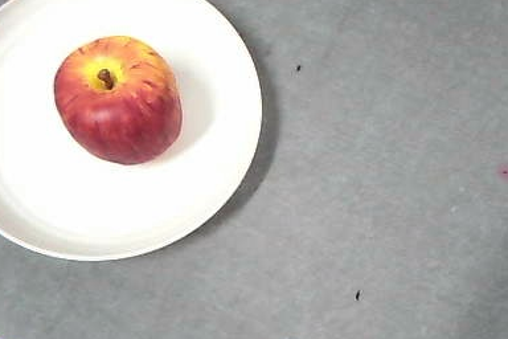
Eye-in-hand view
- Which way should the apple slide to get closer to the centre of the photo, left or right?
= right
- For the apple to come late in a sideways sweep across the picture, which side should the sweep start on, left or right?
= right
